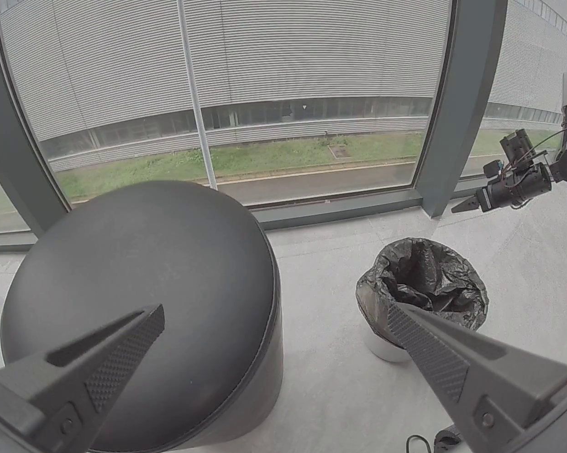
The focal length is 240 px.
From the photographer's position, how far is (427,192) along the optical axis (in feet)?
2.644

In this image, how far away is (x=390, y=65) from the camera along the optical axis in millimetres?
557

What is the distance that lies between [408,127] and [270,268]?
77.7 centimetres

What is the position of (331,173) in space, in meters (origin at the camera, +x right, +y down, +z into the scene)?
(0.169, -0.181, 0.799)

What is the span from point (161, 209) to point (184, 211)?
0.085 ft

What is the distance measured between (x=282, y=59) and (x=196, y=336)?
2.035ft

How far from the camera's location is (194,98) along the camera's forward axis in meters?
0.537

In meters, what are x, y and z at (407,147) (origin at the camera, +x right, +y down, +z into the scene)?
(0.461, -0.278, 0.779)

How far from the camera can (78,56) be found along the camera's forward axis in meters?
0.378

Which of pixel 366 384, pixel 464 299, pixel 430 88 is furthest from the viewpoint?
pixel 430 88

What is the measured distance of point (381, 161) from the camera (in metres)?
0.803

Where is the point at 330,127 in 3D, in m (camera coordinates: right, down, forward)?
(0.147, -0.302, 0.676)

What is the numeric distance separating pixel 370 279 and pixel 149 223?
1.251 ft

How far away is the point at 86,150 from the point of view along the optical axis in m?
0.566

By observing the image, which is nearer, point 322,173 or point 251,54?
point 251,54

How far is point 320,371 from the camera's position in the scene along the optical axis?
0.494 metres

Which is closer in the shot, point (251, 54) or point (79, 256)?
point (79, 256)

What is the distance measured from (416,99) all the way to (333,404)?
2.885 feet

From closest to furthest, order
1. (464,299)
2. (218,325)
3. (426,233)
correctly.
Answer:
(218,325), (464,299), (426,233)

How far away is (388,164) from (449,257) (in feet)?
1.594

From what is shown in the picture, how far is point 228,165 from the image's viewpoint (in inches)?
27.83

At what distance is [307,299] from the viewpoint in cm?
63.2

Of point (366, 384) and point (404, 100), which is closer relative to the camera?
point (366, 384)
